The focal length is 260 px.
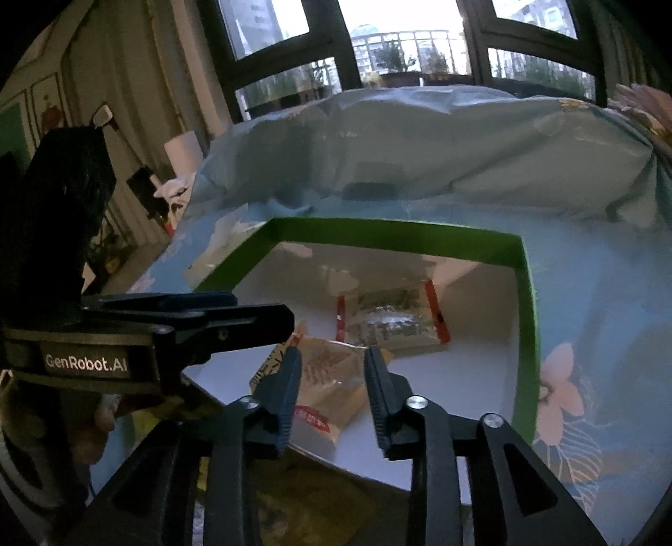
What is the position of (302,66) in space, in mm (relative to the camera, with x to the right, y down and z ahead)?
(-145, -1015, 871)

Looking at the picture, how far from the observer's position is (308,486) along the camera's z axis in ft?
0.405

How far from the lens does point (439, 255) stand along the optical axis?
225mm

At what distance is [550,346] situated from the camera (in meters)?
0.156

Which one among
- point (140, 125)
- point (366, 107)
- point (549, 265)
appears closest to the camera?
point (549, 265)

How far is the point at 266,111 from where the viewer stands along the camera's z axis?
108.7 centimetres

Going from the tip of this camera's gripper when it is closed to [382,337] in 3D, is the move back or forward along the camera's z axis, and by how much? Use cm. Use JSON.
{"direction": "forward", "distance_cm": 7.8}

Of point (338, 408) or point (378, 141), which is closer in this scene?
point (338, 408)

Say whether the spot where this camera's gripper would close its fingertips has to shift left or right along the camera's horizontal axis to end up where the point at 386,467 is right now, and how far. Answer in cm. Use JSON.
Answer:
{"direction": "right", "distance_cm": 3.3}

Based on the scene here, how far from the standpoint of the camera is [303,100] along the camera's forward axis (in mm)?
1018

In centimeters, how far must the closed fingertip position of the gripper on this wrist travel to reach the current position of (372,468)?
8.4

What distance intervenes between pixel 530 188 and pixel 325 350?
1.353ft

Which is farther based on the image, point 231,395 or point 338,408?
point 231,395

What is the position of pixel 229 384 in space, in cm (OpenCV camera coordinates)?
(-9.5, 8.8, 21.0)

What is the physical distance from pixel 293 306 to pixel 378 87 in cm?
111.6

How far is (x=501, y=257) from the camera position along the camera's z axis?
190 millimetres

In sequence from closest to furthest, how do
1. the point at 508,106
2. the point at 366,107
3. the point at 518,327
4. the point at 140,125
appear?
1. the point at 518,327
2. the point at 508,106
3. the point at 366,107
4. the point at 140,125

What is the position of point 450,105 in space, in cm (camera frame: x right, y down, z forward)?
(20.7, -32.4, 34.5)

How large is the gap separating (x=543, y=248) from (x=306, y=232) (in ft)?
0.956

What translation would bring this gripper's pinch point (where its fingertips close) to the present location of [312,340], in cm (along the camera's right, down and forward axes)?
(-1.7, 0.3, 6.2)

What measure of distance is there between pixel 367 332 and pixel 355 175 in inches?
13.68

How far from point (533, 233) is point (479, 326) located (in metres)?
0.190

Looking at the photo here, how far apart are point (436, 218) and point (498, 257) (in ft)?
0.531

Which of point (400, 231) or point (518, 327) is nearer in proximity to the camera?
point (518, 327)

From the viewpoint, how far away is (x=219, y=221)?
0.295m

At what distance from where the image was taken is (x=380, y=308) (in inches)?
9.10

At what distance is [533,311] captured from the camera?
11.8cm
